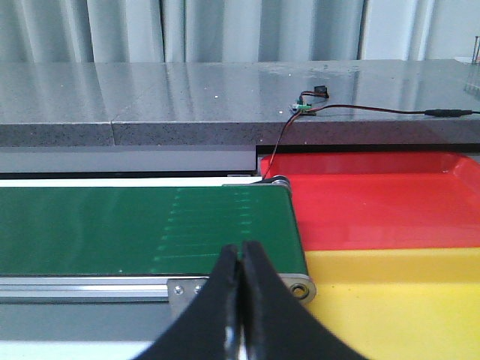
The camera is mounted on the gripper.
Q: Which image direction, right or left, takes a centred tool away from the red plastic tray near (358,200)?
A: left
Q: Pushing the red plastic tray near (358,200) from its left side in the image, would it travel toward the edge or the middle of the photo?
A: the edge
